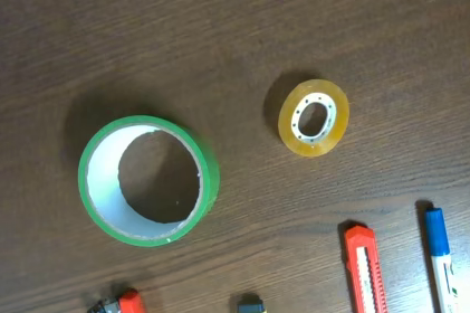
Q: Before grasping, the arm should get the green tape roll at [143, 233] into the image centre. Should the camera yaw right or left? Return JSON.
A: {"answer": "left"}
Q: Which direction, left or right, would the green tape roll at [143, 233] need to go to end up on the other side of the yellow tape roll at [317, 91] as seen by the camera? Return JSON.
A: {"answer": "right"}
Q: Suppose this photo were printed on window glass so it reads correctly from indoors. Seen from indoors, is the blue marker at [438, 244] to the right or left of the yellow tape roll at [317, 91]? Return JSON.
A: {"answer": "right"}
